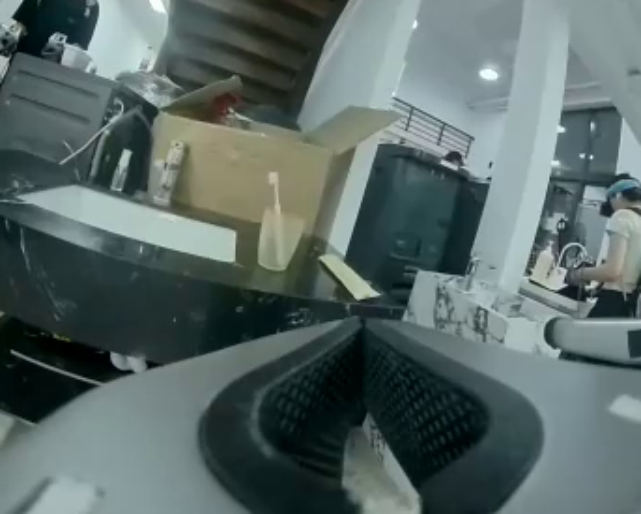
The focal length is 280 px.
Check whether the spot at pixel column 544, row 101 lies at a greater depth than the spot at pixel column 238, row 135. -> yes
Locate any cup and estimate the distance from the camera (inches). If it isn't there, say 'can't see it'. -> column 271, row 245, 19.7 inches
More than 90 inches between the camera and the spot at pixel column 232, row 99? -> no
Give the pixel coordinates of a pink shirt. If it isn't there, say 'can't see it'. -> can't see it
